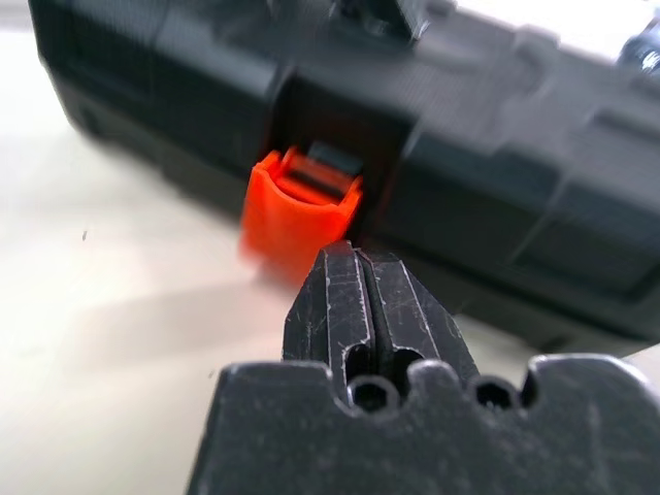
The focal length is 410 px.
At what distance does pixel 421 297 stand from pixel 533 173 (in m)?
0.047

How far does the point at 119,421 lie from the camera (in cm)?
9.9

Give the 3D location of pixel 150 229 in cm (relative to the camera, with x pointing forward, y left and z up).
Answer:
(13.6, 5.9, 0.5)

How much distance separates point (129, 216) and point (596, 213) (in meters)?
0.137

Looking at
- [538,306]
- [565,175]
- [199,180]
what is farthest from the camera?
[199,180]

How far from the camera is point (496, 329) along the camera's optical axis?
13.4 cm

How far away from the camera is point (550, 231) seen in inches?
3.82

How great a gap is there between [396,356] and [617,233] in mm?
68

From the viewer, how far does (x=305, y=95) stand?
0.335 ft

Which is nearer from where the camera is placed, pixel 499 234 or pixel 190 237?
pixel 499 234

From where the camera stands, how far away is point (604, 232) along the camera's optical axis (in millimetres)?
93

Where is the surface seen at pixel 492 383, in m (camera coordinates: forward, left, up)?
(0.052, -0.022, -0.018)

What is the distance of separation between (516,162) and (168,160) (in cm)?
11.1

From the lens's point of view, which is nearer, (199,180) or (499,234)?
(499,234)

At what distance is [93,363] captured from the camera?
0.106 m

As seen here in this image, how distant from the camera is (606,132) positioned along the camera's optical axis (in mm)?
115

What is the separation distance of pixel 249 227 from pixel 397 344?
72 millimetres

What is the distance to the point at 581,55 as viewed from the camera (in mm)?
164

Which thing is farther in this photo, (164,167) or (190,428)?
(164,167)

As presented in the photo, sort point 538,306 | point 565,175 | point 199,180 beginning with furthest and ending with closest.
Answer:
1. point 199,180
2. point 538,306
3. point 565,175

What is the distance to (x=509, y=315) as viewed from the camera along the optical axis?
0.406 ft

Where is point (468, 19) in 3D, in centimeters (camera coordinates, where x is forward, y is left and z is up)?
(16.0, -5.7, 9.0)
